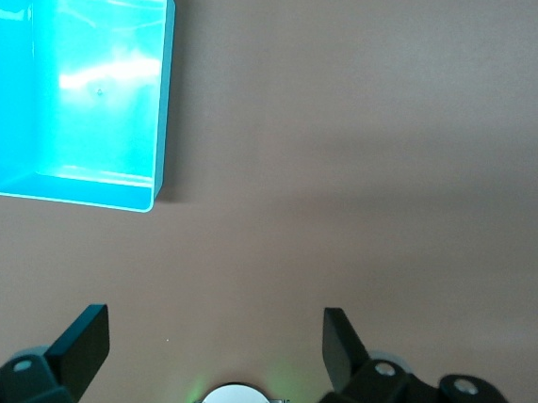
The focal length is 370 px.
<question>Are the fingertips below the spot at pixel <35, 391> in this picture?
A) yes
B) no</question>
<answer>B</answer>
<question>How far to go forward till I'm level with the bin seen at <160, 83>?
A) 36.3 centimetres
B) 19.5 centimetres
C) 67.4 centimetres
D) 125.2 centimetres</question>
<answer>A</answer>
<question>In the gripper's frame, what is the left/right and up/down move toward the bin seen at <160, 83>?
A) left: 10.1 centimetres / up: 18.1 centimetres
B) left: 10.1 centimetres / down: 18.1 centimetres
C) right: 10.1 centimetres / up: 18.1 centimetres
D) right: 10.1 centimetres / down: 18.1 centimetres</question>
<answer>A</answer>
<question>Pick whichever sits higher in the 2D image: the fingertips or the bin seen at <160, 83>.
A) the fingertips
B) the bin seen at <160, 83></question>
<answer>B</answer>
